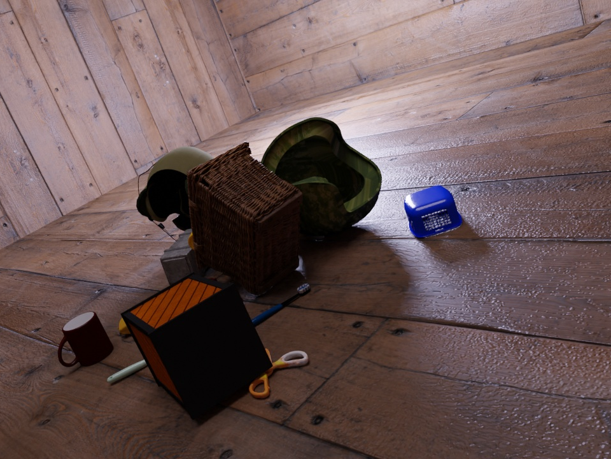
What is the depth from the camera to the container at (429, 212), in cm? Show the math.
Edge pixels: (407, 220), (455, 204)
True size across the view ≈ 9.8 cm
Size in the image = √((455 − 407)² + (220 − 204)²) = 51 px
Focal length ≈ 580 px
Distance = focal length × true size / size in the image = 580 × 9.8 / 51 = 111.5 cm
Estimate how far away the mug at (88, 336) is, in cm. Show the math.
Edge pixels: (57, 348), (113, 348)
True size across the view ≈ 11.2 cm
Size in the image = 113 − 57 = 56 px
Distance = focal length × true size / size in the image = 580 × 11.2 / 56 = 116.0 cm
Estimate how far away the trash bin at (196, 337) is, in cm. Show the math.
Edge pixels: (168, 286), (229, 400)
True size across the view ≈ 19.8 cm
Size in the image = √((229 − 168)² + (400 − 286)²) = 129 px
Distance = focal length × true size / size in the image = 580 × 19.8 / 129 = 89.0 cm
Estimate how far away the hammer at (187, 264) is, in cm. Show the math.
Edge pixels: (163, 268), (303, 259)
True size across the view ≈ 32.8 cm
Size in the image = √((303 − 163)² + (268 − 259)²) = 140 px
Distance = focal length × true size / size in the image = 580 × 32.8 / 140 = 135.9 cm
